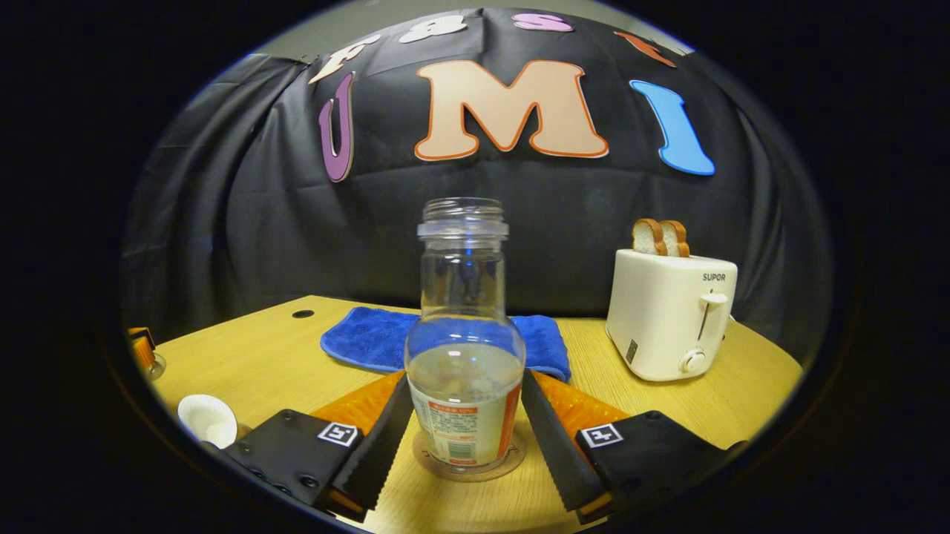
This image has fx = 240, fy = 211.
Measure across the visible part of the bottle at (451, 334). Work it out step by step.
Real span ~ 5.4 cm
Edges: (408, 334), (520, 334)
Span in the image = 520 - 408 = 112 px
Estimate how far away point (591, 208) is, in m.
0.373
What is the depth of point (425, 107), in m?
0.375
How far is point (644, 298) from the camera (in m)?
0.227
